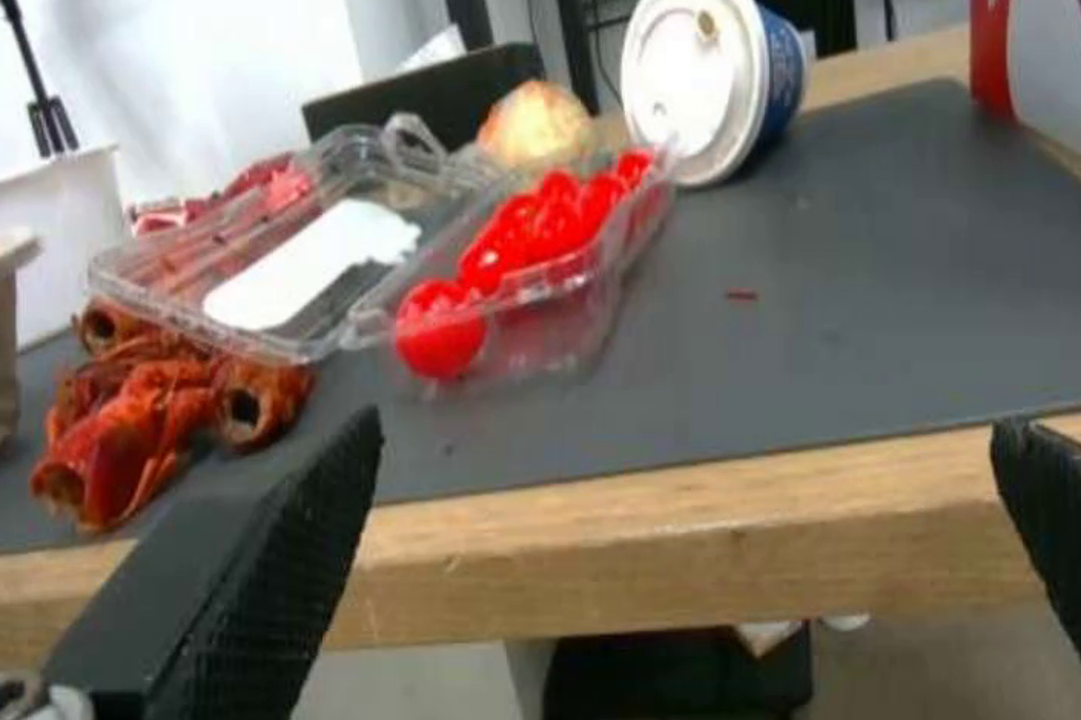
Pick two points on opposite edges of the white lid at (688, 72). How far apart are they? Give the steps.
Actual size ~ 8.4 cm
Edges: (620, 79), (765, 66)
Size in pixels = sqrt((765 - 620)**2 + (79 - 66)**2) = 146 px
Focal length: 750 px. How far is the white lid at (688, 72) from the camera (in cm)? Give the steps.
Depth = focal length * actual size / size in pixels = 750 * 8.4 / 146 = 43.2 cm
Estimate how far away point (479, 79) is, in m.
0.726
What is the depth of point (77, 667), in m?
0.071
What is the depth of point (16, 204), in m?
0.515
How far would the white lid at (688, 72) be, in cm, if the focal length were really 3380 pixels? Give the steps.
Depth = focal length * actual size / size in pixels = 3380 * 8.4 / 146 = 194.5 cm
